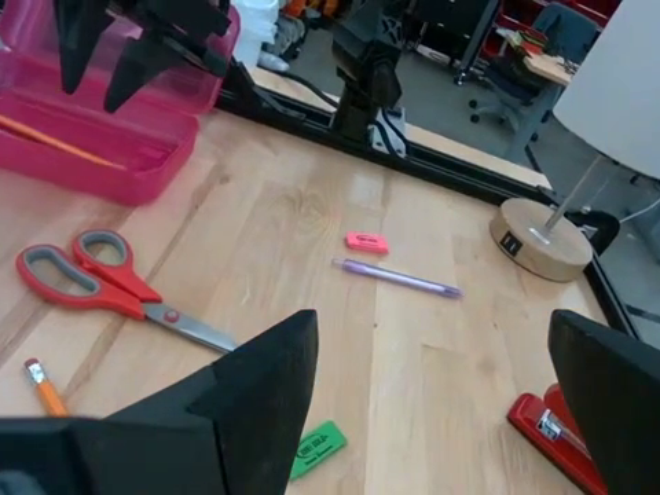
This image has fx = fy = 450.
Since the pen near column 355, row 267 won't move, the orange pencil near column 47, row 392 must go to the right in the image to meet it.
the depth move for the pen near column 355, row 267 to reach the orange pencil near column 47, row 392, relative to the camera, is closer
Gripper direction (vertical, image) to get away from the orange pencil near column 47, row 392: up.
